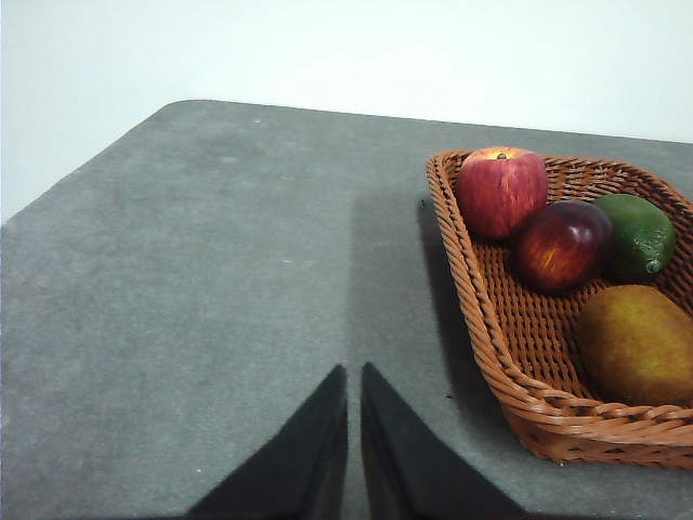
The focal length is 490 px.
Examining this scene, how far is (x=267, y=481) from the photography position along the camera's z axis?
0.075m

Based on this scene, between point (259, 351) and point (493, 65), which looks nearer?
point (259, 351)

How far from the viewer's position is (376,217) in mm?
447

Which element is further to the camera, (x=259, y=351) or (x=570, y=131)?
(x=570, y=131)

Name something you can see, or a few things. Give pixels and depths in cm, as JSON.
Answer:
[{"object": "apple", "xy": [500, 190], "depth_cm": 36.5}, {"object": "wicker basket", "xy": [509, 358], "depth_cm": 21.1}]

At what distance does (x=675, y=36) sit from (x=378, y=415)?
2.495 feet

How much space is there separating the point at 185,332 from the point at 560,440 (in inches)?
8.41

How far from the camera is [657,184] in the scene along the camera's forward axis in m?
0.401

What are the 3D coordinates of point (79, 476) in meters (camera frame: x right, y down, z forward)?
(-0.121, 0.095, 0.217)

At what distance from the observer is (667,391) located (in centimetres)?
23.7

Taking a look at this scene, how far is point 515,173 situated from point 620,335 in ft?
0.491

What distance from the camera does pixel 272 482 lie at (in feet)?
0.244

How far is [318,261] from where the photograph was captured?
37.7 cm

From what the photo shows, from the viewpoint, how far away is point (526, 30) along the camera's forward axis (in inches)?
25.40

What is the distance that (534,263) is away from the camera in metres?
0.330

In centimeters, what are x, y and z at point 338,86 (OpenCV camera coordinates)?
(-2.3, -24.3, 68.8)

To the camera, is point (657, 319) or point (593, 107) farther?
point (593, 107)

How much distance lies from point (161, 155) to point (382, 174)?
0.777 ft
